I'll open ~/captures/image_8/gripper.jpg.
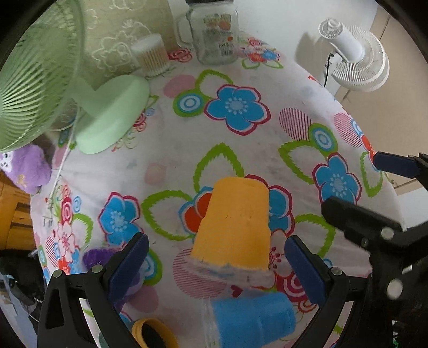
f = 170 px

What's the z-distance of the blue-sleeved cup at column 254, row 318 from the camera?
0.101m.

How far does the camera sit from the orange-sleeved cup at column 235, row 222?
0.115m.

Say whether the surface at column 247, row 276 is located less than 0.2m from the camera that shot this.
Yes.

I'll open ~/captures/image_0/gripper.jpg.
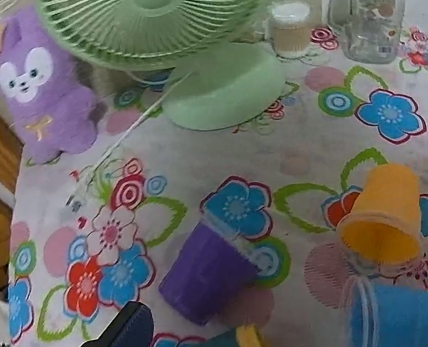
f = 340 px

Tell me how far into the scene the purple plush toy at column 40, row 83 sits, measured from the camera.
0.394m.

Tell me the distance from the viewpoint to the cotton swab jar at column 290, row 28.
0.439m.

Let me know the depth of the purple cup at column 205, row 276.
0.253m.

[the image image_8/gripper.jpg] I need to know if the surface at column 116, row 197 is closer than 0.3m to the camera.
Yes.

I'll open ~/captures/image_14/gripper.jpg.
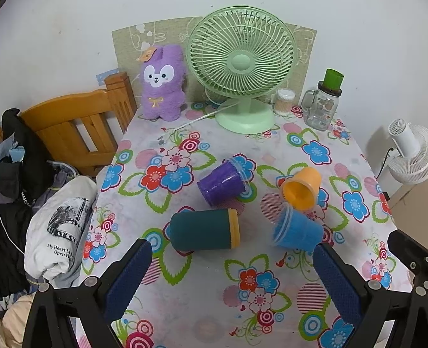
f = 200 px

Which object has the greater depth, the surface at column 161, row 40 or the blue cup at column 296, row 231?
The surface at column 161, row 40.

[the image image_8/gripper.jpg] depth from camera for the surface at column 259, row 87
0.213m.

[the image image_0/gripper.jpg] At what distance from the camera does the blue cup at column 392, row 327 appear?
0.183m.

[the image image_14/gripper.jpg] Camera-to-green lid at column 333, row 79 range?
0.401m.

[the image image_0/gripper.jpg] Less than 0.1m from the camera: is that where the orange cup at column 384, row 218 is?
No.

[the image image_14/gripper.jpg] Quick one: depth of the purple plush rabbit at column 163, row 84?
0.477m.

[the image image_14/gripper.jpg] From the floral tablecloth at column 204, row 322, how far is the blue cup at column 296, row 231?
0.205m.

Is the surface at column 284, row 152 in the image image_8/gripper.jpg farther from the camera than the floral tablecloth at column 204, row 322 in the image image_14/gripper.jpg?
No.

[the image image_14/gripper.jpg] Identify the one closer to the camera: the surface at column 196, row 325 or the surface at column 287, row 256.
The surface at column 196, row 325.

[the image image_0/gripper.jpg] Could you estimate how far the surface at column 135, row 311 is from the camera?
0.107m.

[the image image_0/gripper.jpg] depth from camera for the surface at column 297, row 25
0.432m.

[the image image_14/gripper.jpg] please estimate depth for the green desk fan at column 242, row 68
0.329m.

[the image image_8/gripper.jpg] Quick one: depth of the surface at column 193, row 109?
0.213m.

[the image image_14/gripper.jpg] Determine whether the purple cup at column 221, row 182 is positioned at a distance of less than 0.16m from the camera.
No.

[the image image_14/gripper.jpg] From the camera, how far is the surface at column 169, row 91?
0.492m.

